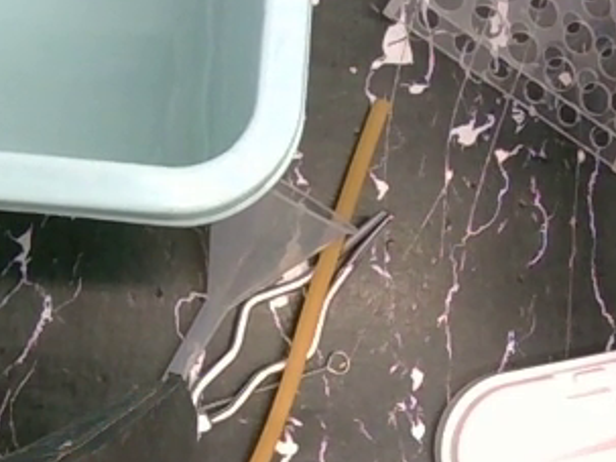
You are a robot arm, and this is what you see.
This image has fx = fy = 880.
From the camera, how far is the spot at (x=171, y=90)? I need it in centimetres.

36.0

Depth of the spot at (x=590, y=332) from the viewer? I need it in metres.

0.387

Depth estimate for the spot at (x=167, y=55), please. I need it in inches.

14.3

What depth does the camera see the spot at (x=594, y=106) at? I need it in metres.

0.396

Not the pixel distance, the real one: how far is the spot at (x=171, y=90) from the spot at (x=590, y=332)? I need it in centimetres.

20.8

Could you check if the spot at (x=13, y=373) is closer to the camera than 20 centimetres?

Nope

